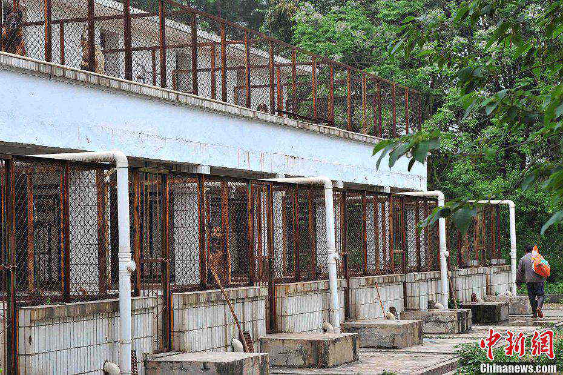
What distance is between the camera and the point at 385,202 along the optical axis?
18078 mm

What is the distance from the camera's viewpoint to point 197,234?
11.8 meters

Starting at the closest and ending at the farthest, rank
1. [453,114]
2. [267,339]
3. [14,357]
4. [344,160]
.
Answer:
[14,357] < [267,339] < [344,160] < [453,114]

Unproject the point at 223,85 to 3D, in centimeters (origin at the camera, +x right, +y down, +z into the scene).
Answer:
(-127, -221, 1772)

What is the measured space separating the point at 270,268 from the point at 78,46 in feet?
23.9

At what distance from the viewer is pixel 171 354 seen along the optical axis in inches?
416

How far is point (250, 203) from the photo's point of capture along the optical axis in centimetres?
1270

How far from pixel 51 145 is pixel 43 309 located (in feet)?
18.5

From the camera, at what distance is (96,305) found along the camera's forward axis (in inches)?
378

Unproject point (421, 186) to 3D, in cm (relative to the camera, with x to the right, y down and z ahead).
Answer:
(461, -2, 2698)

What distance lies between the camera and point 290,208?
14.0 m

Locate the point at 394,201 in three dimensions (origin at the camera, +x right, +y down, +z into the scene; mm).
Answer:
(2544, 314, 18406)

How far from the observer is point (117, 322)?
390 inches

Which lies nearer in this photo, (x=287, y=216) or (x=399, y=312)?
(x=287, y=216)

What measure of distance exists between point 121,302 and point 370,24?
78.1 ft

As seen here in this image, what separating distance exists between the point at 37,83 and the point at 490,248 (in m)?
15.8

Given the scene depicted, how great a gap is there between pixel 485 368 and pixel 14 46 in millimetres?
9073

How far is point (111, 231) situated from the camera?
33.8ft

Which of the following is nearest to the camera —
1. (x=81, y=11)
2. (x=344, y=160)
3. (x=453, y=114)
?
(x=81, y=11)

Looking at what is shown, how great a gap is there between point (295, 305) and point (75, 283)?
4.20 m

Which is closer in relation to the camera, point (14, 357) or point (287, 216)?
point (14, 357)

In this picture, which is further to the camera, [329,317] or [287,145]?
[287,145]

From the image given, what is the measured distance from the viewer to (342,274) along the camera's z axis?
16172 millimetres
